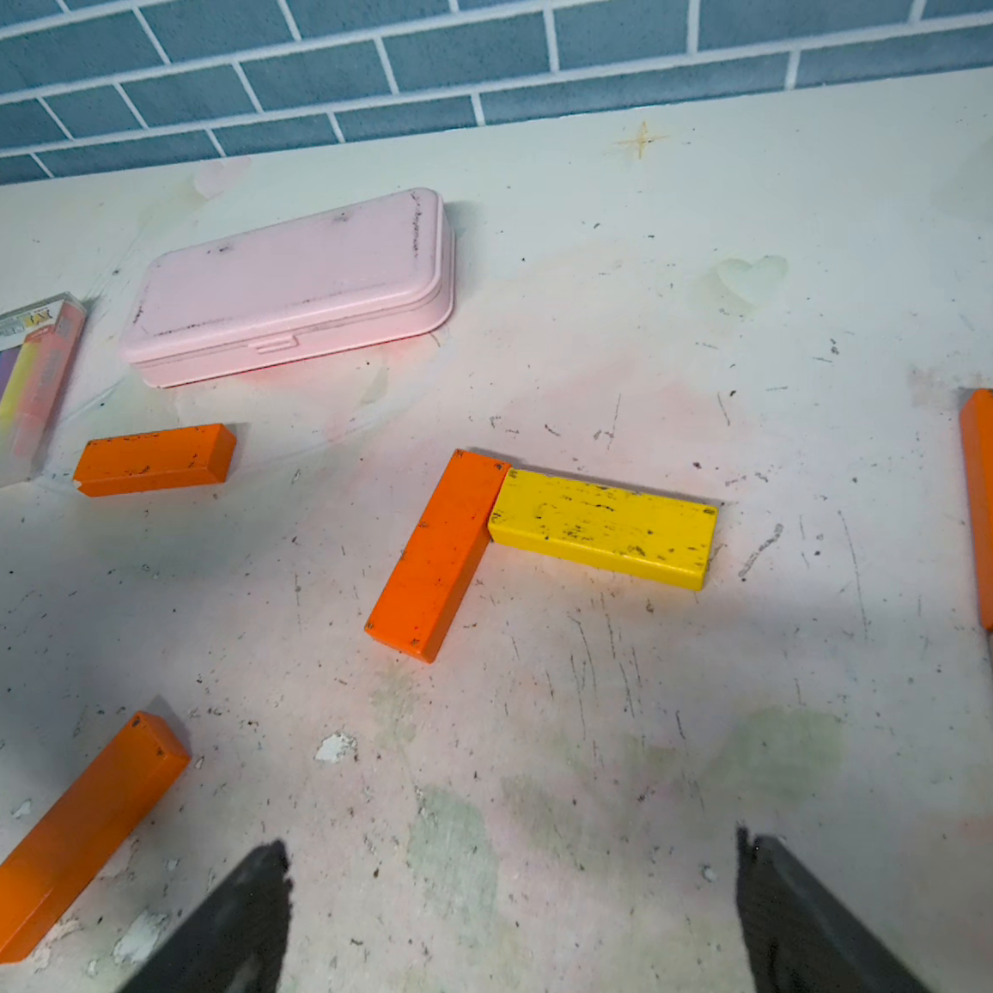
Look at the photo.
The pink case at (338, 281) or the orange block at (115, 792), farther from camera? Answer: The pink case.
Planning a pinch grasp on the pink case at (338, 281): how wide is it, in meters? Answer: 0.084 meters.
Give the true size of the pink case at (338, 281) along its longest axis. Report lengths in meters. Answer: 0.204 meters.
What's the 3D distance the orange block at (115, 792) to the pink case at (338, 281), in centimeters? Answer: 25.3 centimeters.
